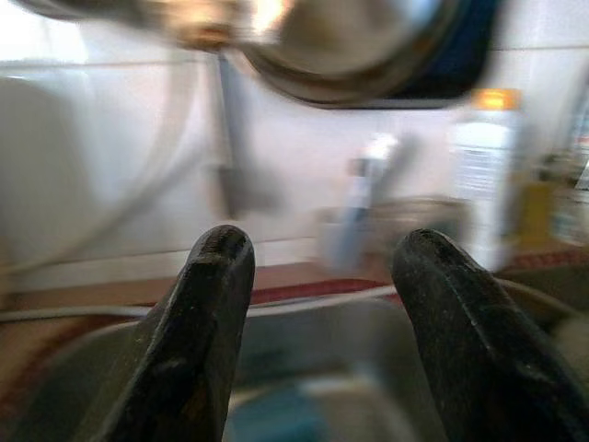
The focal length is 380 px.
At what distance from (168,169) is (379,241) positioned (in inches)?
10.84

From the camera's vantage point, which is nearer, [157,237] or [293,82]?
[293,82]

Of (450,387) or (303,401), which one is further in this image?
(303,401)

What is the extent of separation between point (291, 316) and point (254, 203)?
154 millimetres

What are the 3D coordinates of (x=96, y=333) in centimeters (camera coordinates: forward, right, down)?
(42.1, -22.8, 12.9)

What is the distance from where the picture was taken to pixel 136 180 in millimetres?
466

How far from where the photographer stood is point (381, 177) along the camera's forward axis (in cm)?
51.4

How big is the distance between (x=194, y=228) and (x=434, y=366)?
17.74 inches

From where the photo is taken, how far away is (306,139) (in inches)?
19.00

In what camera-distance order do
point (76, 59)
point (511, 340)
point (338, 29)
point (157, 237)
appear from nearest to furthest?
point (511, 340)
point (338, 29)
point (76, 59)
point (157, 237)

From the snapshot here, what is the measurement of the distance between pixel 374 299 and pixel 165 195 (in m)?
0.293

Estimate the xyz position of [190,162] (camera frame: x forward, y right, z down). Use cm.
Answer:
(46.7, -13.3, -7.2)

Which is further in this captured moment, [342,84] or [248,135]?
[248,135]

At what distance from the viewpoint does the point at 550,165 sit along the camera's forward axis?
1.777 feet

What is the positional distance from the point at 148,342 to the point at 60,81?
47.5cm

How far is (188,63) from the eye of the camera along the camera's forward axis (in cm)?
43.6

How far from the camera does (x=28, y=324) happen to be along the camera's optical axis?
0.424 meters

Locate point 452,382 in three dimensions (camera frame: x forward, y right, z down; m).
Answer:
(0.073, 0.030, 0.032)

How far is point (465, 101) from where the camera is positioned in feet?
1.590

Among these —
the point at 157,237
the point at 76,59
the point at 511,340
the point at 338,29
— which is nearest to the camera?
the point at 511,340

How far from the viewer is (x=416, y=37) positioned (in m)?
0.383

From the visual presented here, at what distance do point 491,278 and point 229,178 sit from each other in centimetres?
36.7

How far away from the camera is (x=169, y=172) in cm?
46.8
